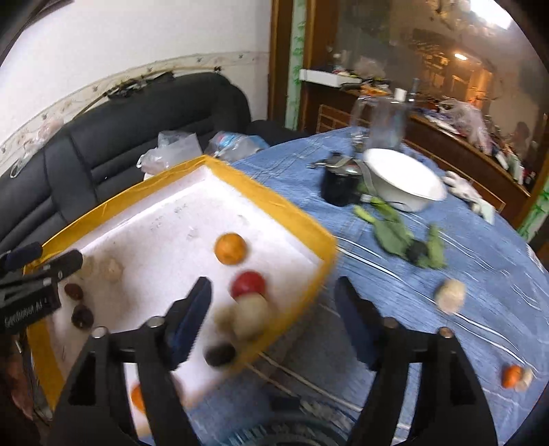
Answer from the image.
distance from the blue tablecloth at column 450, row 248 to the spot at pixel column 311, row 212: 0.232 m
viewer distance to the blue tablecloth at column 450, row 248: 0.238 m
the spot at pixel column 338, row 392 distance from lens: 0.129 m
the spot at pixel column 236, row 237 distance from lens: 0.206 m
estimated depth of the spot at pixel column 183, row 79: 0.759 m
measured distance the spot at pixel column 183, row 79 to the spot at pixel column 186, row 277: 0.992 m
